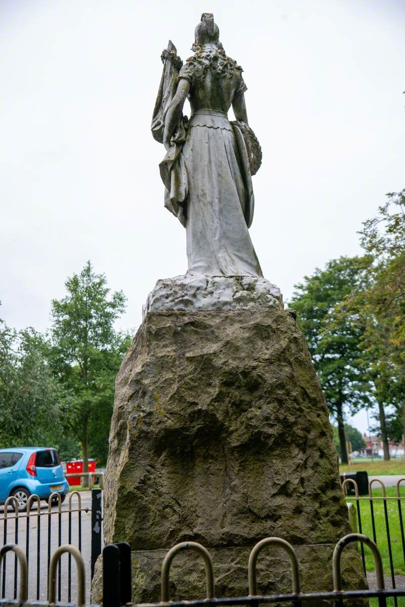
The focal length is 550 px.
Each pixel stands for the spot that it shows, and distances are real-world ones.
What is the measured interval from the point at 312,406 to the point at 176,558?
4.50ft

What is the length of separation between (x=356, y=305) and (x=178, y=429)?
1201 cm

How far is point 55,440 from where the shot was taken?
35906 millimetres

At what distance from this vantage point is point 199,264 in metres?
4.55

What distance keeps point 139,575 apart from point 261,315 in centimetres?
193

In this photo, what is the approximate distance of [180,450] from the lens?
3721 mm

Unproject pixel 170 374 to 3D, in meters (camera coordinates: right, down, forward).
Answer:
(-0.22, 0.49, 3.81)

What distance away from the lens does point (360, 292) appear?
14602 mm

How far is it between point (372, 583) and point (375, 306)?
9.08 meters

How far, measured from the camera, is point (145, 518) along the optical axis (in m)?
3.57

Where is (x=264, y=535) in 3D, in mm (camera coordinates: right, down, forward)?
(408, 1532, 3605)

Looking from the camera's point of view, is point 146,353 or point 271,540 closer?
point 271,540

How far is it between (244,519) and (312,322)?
2966 centimetres

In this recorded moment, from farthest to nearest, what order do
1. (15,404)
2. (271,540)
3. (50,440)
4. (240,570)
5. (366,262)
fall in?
(50,440) > (15,404) > (366,262) > (240,570) > (271,540)

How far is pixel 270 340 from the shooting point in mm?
3965

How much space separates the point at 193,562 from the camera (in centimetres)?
349

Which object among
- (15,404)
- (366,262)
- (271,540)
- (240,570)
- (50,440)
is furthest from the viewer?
(50,440)

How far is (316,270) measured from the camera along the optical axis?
113 feet

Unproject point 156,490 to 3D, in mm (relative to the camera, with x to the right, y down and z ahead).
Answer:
(-302, 1243, 3621)

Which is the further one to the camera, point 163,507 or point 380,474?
point 380,474

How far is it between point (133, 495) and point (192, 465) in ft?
1.47

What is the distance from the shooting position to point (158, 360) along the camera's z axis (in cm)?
385

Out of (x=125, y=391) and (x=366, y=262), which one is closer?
(x=125, y=391)
